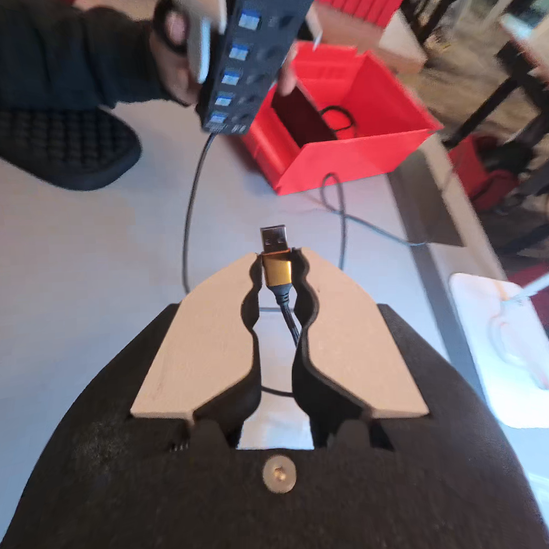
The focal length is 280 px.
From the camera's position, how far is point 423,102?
2516 millimetres

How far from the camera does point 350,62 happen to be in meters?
0.517

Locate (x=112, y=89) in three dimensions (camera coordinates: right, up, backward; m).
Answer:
(-0.177, 0.203, -0.314)

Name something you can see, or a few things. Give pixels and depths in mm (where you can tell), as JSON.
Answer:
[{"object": "black padded armrest", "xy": [51, 144], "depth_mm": 326}, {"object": "bare metal plug", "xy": [274, 239], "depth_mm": 136}, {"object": "thin cable", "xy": [340, 209]}, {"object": "open red bin", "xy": [355, 162], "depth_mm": 432}, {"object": "hub", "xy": [260, 30], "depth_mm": 176}]

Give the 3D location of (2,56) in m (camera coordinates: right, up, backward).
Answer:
(-0.272, 0.219, -0.290)

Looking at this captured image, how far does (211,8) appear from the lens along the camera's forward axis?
0.156m

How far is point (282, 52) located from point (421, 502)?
9.54 inches

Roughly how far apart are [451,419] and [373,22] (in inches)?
38.47

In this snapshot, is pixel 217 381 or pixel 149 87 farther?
pixel 149 87

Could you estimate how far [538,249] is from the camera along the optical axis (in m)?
1.947

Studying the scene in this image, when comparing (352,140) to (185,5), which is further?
(352,140)

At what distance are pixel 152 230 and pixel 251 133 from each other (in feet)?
0.630

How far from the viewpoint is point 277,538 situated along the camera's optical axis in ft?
0.139

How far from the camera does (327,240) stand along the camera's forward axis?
0.415m

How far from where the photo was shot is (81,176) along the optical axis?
323 mm

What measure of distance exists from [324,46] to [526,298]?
0.545 meters

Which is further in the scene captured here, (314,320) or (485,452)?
(314,320)

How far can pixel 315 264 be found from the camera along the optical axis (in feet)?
0.380
